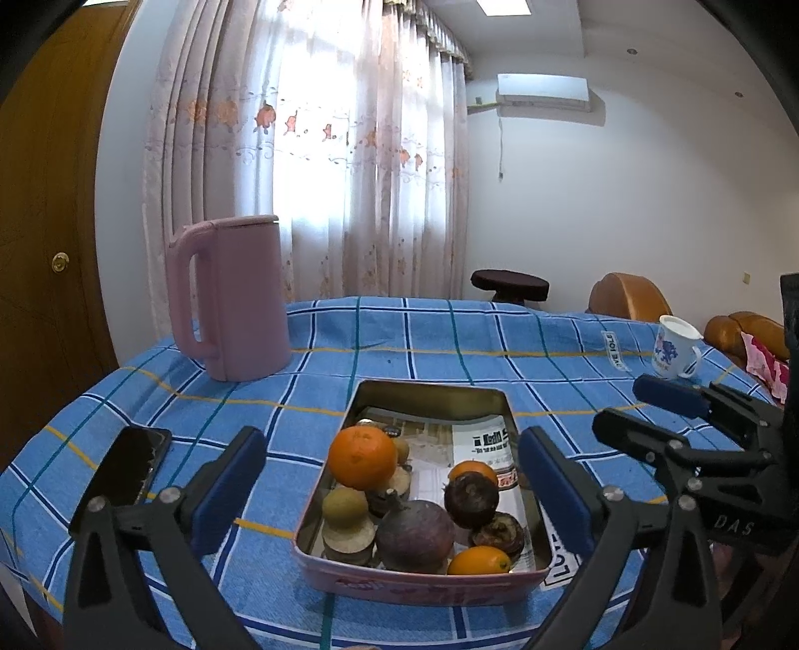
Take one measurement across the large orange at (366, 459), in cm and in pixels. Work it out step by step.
Real size ≈ 4.6 cm
Opposite edges: (334, 438), (393, 476)
Apparent size = √((393 − 334)² + (476 − 438)²) = 70 px
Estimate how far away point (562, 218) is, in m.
2.099
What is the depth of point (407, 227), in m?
1.792
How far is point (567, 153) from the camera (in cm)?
186.3
